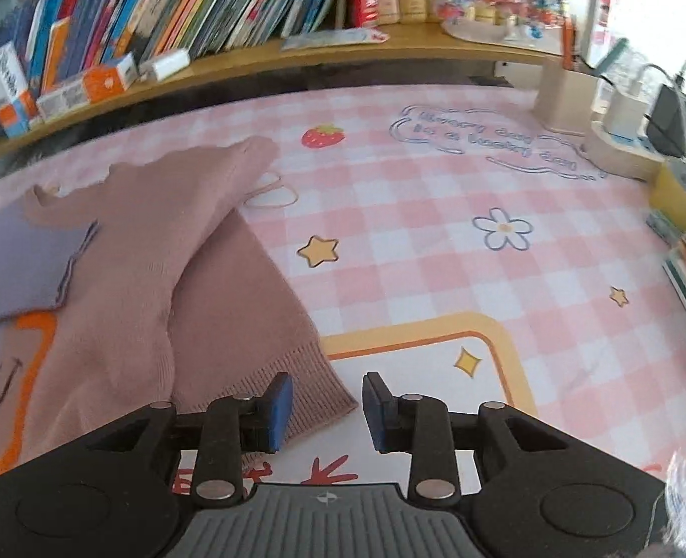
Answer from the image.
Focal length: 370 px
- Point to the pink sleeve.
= <172, 239>
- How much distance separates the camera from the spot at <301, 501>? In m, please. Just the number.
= 0.05
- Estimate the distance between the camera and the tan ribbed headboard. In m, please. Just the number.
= not in view
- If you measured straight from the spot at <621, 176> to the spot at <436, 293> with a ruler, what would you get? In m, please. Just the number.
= 0.26
